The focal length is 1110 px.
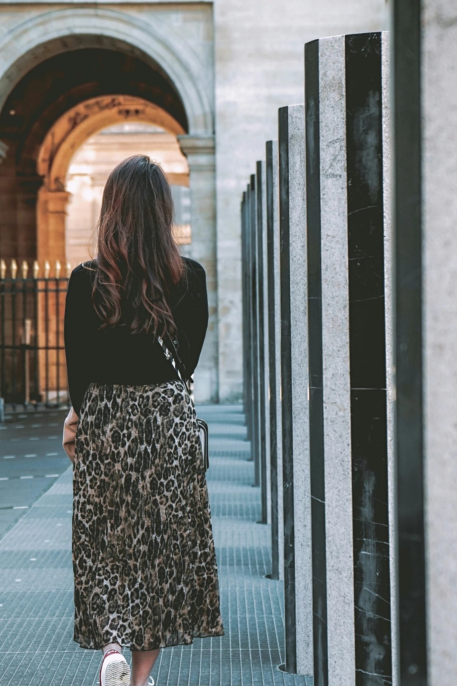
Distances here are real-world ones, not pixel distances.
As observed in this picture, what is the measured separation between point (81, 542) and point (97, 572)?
113mm

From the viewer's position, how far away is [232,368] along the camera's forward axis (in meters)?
17.0

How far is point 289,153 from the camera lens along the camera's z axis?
4.33 metres

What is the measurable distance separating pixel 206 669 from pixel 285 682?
1.23 feet

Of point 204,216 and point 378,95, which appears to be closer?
point 378,95

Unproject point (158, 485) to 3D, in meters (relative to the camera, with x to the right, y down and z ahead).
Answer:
(-0.23, 0.48, 3.72)

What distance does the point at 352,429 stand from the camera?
266 centimetres

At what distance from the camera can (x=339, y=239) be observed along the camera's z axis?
272 cm

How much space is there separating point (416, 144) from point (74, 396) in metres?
2.45

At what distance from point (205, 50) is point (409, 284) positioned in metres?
16.3

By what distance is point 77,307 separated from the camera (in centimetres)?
373

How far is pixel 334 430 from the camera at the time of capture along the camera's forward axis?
271 cm

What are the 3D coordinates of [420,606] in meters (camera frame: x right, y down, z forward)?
(0.27, 0.37, 1.56)

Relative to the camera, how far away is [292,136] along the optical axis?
4.27 m

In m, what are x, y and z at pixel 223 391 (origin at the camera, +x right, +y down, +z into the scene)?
(-0.08, 0.74, 17.05)

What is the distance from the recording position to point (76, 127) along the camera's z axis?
2722cm

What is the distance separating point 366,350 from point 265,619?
9.37 ft

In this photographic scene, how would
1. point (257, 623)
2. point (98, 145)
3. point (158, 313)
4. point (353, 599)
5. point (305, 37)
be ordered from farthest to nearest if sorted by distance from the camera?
point (98, 145) → point (305, 37) → point (257, 623) → point (158, 313) → point (353, 599)

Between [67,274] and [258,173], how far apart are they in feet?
51.2

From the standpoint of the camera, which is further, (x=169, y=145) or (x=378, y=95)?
(x=169, y=145)

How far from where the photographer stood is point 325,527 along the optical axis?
2.68 metres

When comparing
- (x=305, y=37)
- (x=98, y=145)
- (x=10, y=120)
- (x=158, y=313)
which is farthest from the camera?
(x=98, y=145)
